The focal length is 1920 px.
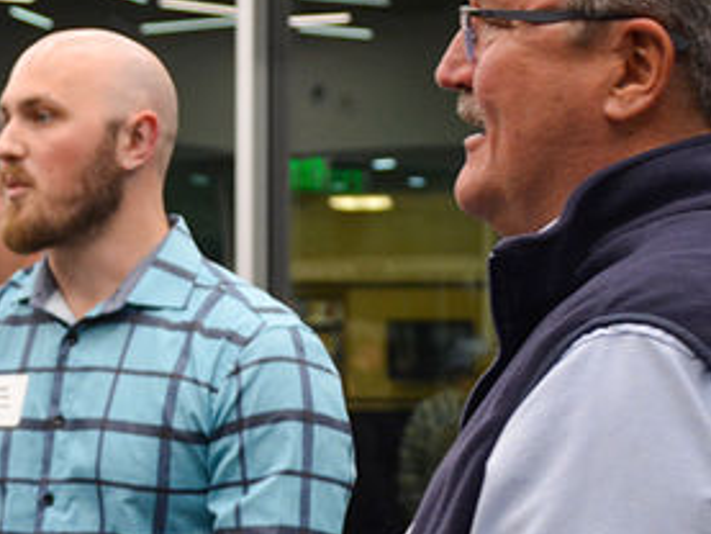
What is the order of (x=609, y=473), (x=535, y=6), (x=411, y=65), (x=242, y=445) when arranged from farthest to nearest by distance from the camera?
(x=411, y=65) → (x=242, y=445) → (x=535, y=6) → (x=609, y=473)

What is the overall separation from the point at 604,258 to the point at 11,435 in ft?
4.50

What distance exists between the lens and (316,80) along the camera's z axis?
580 cm

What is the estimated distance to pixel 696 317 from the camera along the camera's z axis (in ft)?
4.56

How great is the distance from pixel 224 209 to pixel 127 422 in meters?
3.27

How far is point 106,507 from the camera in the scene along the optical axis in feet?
8.49

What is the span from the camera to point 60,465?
103 inches

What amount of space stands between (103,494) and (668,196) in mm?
1268

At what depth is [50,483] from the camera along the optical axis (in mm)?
2629

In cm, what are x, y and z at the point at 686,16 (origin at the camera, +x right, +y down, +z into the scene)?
(26, -19, 155)

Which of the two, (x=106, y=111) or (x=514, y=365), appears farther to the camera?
(x=106, y=111)

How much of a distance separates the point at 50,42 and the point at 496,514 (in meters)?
1.73

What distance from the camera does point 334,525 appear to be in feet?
8.38

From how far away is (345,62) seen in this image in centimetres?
576

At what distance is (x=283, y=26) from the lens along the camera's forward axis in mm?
5830

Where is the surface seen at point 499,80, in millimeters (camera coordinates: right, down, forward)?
(117, -153, 1626)

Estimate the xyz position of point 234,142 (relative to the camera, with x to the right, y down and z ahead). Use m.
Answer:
(-0.37, -0.38, 5.84)

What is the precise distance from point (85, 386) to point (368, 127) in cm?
318

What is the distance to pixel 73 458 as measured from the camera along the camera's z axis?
2614 millimetres

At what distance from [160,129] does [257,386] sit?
0.50m

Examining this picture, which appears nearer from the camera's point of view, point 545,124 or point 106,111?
point 545,124

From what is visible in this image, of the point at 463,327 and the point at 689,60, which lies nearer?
the point at 689,60

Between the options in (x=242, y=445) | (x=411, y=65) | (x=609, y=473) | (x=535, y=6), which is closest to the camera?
(x=609, y=473)
